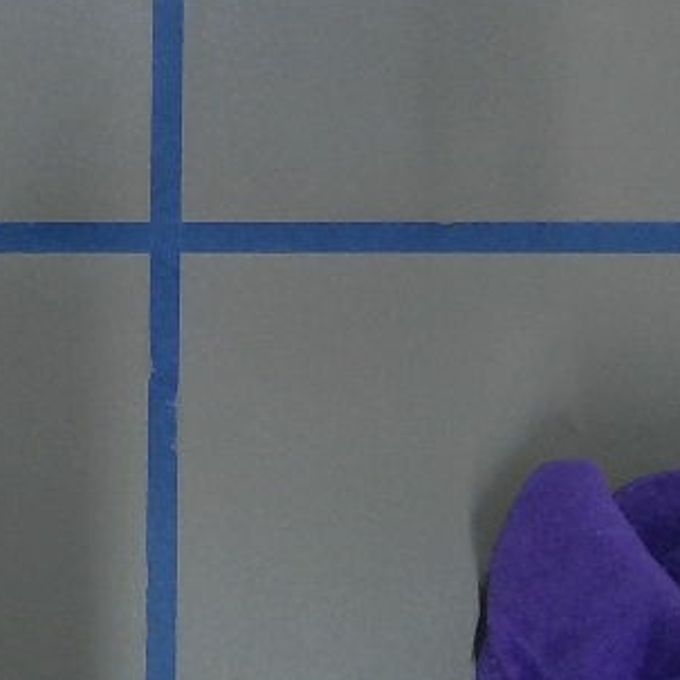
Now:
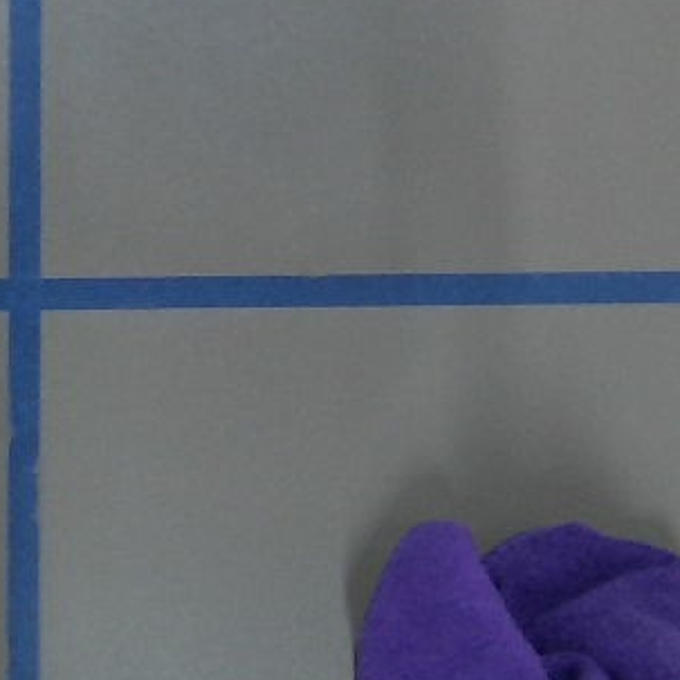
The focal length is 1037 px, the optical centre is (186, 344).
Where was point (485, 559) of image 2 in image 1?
[615, 496]
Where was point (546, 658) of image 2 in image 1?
[679, 585]
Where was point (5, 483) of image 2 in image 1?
[145, 417]
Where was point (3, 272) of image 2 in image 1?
[144, 216]
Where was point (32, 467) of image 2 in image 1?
[171, 403]
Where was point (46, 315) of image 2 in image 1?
[185, 257]
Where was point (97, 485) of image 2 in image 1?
[232, 421]
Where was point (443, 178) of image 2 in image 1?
[574, 126]
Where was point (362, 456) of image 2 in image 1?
[490, 397]
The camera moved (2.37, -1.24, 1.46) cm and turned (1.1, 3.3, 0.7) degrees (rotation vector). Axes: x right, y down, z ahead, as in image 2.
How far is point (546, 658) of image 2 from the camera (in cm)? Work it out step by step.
Match in image 1: (679, 585)
Lens distortion: small
Without the rotation = (679, 585) rotated by (-1.1, -3.3, -0.7) degrees = (613, 594)
Disparity in x = 613 - 546 = 67 px
Pixels from centre = 613 - 186 = 427 px
Depth = (focal length * move right - pixels from centre * move ahead) / disparity = (1037 * 2.37 - 427 * 1.46) / 67 = (2457.69 - 623.42) / 67 = 1834.27 / 67 = 27.4 cm
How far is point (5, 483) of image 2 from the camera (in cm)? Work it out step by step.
Match in image 1: (145, 417)
Lens distortion: small
Without the rotation = (145, 417) rotated by (-1.1, -3.3, -0.7) degrees = (86, 438)
Disparity in x = 86 - 5 = 81 px
Pixels from centre = 86 - 186 = -100 px
Depth = (focal length * move right - pixels from centre * move ahead) / disparity = (1037 * 2.37 - (-100) * 1.46) / 81 = (2457.69 - (-146)) / 81 = 2603.69 / 81 = 32.1 cm
